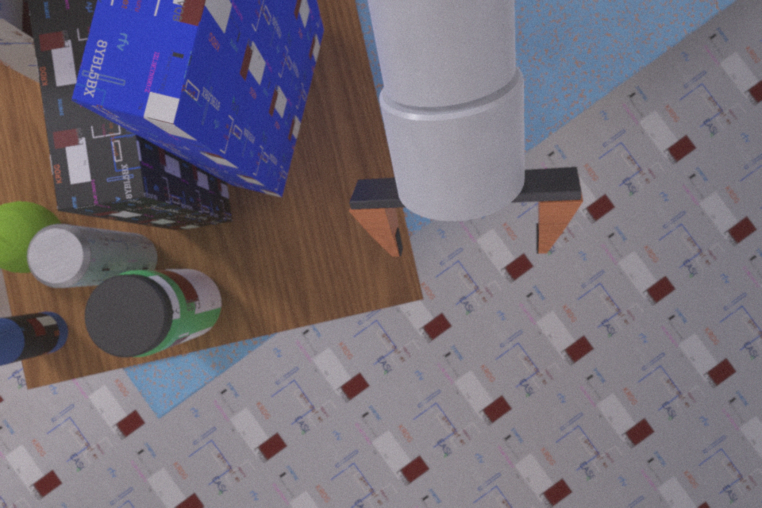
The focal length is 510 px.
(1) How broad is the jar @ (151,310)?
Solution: Approx. 70 mm.
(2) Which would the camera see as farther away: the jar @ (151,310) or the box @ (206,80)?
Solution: The jar.
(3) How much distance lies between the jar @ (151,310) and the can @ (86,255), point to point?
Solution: Approx. 72 mm.
